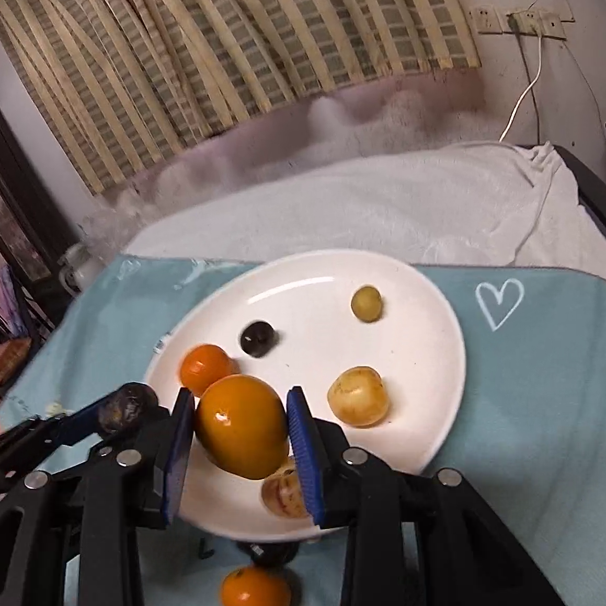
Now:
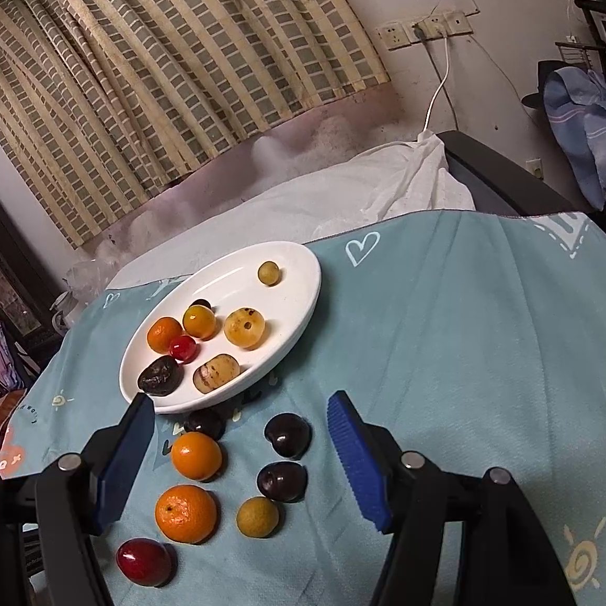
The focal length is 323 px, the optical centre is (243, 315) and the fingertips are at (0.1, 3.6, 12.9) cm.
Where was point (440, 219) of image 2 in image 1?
[601, 293]
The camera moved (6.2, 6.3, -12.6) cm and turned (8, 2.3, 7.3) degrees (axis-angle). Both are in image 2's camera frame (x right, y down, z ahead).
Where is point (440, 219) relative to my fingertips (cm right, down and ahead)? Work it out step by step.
Match in image 1: (601, 293)
Lens distortion: too large to triangulate
Depth ≈ 26.2 cm
Right of the camera ≈ 19.2 cm
Down from the camera ≈ -9.4 cm
Offset = (right, down, depth) - fingertips = (19.2, -9.4, 26.2) - (0.1, 3.6, 12.9) = (19.1, -13.0, 13.3) cm
If I closed now, would that point be between the fingertips? no
